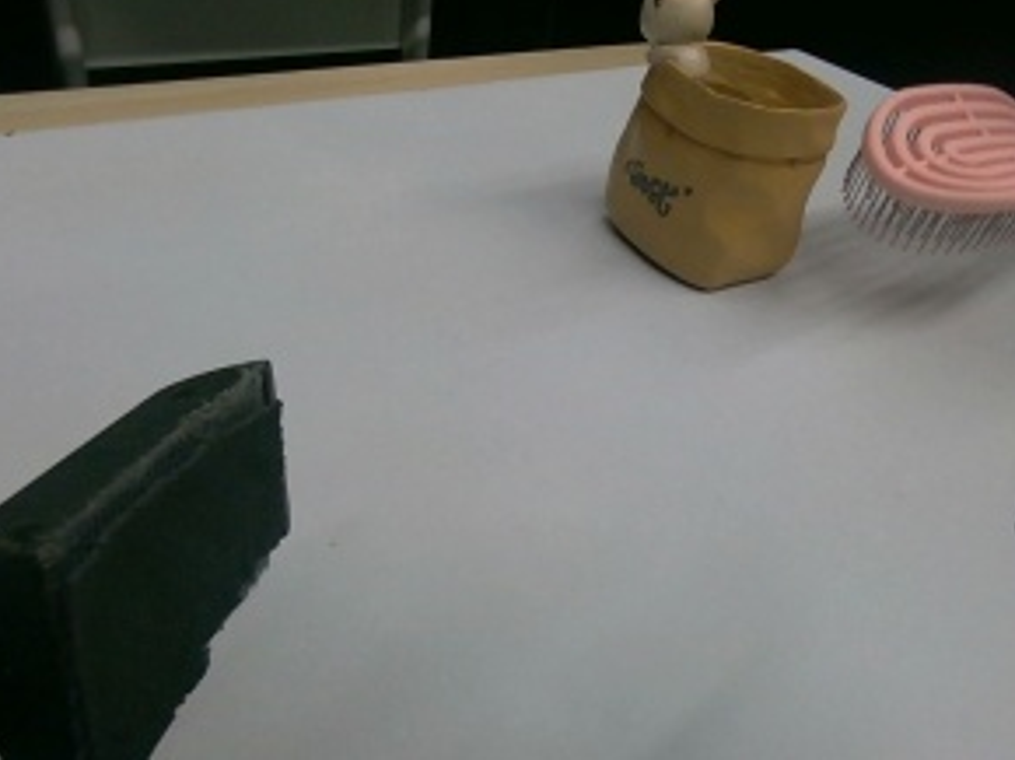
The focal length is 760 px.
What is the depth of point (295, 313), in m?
0.25
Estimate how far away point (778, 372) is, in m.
0.27
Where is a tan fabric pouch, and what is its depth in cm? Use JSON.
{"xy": [729, 131], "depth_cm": 26.8}
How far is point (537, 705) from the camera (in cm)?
16.0
